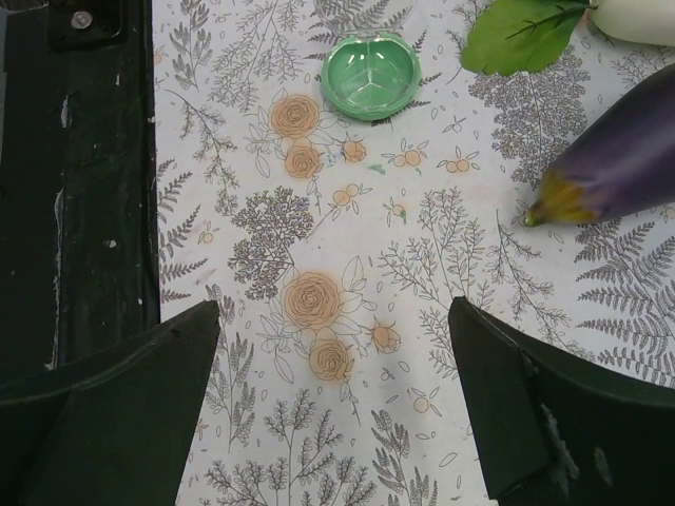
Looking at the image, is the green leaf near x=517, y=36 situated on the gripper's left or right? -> right
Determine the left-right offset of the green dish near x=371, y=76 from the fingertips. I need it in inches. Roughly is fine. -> right: 1 inch
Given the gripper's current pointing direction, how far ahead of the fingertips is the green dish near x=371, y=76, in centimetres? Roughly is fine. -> about 23 centimetres
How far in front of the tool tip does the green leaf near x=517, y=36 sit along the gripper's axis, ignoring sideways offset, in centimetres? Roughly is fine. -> about 25 centimetres
